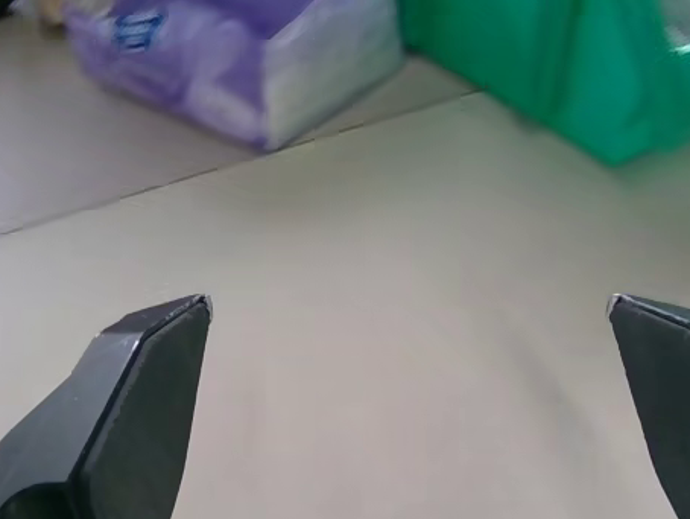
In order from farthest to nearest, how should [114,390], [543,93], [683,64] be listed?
[543,93] > [683,64] > [114,390]

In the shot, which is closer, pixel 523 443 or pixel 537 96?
pixel 523 443

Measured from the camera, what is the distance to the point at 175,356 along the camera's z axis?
0.290 feet

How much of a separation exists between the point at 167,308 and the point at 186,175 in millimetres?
157

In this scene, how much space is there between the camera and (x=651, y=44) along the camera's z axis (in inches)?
7.63

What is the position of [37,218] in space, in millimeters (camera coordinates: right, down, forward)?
(-116, -15, 230)

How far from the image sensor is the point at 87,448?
2.47 inches

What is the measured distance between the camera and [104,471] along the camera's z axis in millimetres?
63

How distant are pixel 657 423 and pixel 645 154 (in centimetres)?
17.2

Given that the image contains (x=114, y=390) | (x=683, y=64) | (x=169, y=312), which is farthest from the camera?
(x=683, y=64)

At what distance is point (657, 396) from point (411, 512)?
68mm

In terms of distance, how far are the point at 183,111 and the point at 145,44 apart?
3.4 centimetres

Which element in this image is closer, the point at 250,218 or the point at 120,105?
the point at 250,218

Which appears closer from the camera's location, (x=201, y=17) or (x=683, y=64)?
(x=683, y=64)

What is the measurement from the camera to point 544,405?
151 mm

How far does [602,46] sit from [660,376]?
0.161m

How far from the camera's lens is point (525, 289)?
18.2cm

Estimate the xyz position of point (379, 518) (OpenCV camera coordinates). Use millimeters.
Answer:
(8, 59, 133)

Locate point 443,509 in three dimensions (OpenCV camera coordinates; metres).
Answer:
(0.022, 0.057, 0.134)

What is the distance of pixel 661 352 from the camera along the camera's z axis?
0.282 feet

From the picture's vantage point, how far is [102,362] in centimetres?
7.5

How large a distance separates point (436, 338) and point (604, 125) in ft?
0.376

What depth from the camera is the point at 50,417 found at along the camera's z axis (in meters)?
0.067
